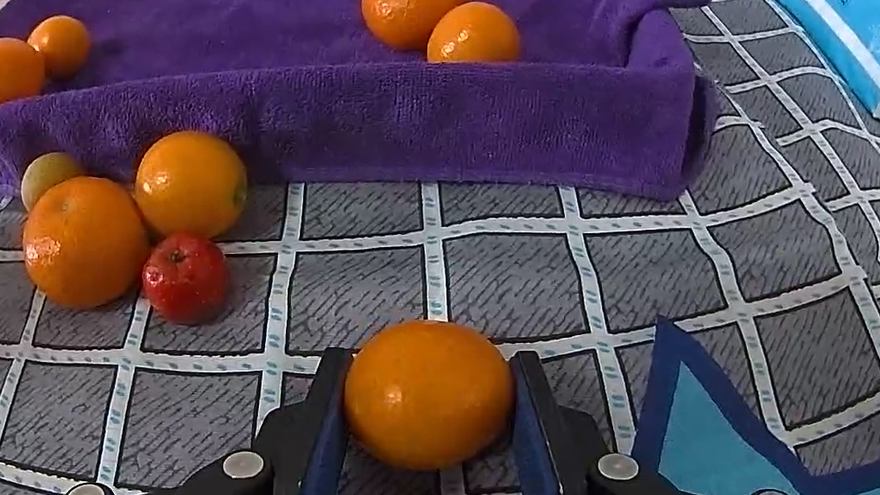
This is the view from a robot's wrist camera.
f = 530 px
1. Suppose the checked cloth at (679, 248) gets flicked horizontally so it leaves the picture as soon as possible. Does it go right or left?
Right
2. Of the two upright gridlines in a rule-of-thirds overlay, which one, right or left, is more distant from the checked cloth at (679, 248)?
Left
